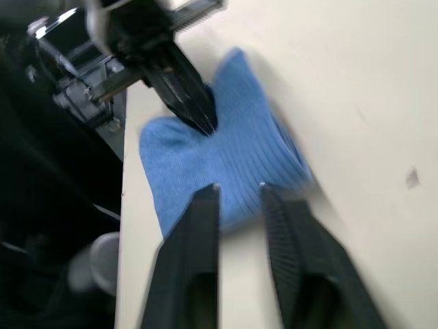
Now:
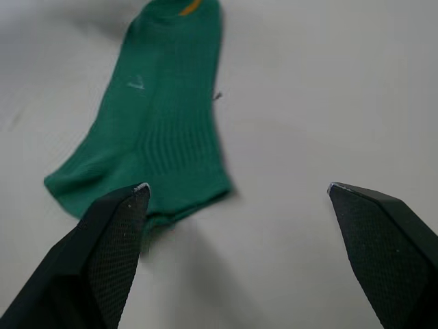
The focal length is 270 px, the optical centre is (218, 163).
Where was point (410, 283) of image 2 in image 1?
on the gripper
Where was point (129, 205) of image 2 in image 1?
on the gripper
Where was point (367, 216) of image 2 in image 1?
on the gripper
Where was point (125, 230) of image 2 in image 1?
on the gripper
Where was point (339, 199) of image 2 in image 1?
on the gripper
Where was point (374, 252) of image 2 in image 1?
on the gripper
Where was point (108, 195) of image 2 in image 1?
on the gripper
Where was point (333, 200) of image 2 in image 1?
on the gripper
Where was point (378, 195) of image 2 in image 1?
on the gripper
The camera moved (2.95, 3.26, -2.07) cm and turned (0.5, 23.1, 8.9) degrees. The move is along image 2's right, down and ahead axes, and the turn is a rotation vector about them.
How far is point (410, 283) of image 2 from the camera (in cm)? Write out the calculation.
Same point in image 1: it moves with the camera, so can't triangulate
Depth by eye: about 6.1 cm
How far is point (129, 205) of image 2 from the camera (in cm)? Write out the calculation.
Same point in image 1: it moves with the camera, so can't triangulate
Depth by eye: about 8.2 cm
